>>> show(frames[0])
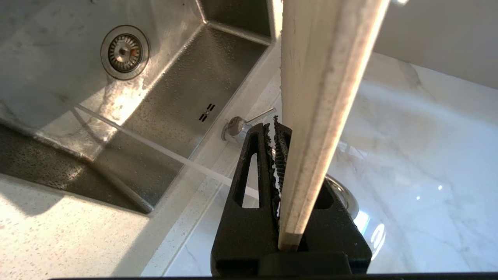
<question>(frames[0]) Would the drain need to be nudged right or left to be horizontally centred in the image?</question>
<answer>right</answer>
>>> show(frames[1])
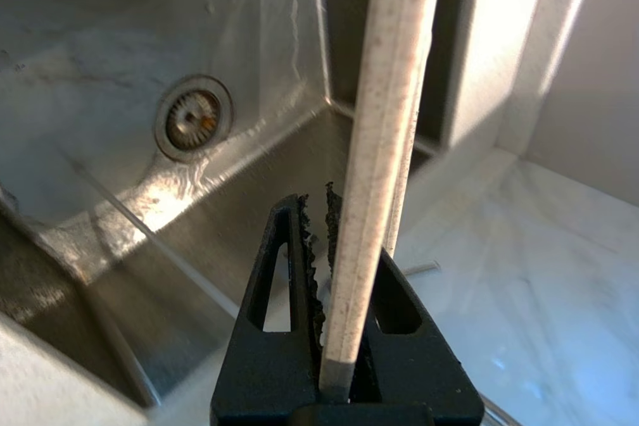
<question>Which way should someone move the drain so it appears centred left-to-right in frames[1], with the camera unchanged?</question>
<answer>right</answer>
